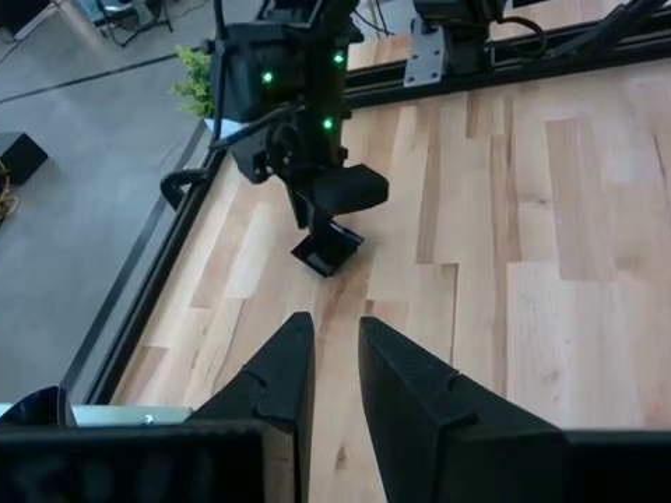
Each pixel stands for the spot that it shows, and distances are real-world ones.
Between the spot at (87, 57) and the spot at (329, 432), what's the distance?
around 465.1 cm
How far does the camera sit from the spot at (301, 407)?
around 7.1 cm
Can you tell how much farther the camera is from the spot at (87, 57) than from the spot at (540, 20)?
around 331.2 cm
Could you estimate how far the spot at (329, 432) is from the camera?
around 39.4 cm
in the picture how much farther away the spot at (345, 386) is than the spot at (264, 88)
around 6.2 cm
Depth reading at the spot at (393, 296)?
around 45.9 cm
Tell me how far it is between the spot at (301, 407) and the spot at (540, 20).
around 72.9 cm
